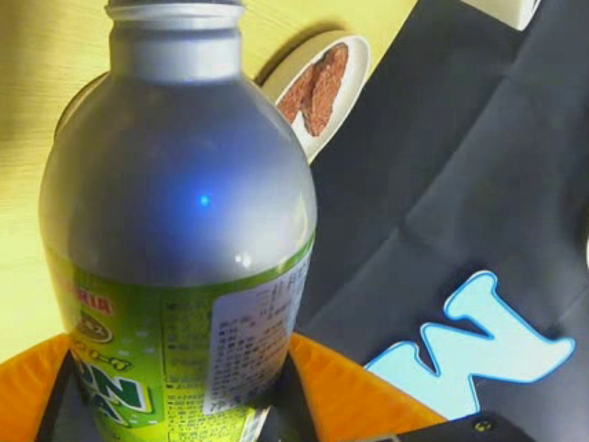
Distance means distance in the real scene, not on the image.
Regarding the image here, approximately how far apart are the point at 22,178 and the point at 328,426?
0.911 ft

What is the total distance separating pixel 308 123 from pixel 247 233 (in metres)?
0.45

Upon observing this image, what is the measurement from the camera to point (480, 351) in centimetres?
70.5

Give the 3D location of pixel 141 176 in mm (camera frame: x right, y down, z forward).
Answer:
(-26, -9, 75)

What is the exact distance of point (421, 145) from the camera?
0.68 m

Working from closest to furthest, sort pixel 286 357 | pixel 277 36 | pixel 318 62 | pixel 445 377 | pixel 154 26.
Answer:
1. pixel 154 26
2. pixel 286 357
3. pixel 277 36
4. pixel 318 62
5. pixel 445 377

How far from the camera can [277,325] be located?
0.347 ft

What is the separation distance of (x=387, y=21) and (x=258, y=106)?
0.51 m

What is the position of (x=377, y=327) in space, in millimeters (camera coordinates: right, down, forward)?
(152, 212, 763)

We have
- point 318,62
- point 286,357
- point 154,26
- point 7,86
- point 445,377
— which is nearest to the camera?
point 154,26

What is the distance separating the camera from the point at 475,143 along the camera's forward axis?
25.62 inches

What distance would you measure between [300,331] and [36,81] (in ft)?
2.30

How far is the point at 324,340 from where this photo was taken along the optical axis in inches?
31.72

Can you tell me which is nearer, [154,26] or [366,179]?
[154,26]

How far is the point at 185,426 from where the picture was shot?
0.11 m

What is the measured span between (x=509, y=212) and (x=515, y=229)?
3.1 cm

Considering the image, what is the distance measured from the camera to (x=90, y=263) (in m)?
0.08

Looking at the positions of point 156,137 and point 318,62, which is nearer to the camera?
point 156,137

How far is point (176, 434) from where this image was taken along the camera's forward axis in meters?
0.12

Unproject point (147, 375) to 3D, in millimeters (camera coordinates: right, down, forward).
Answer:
(-32, 43, 97)

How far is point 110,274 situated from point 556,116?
0.71m

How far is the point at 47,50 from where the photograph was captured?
0.21 m

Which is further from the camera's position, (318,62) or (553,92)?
(553,92)
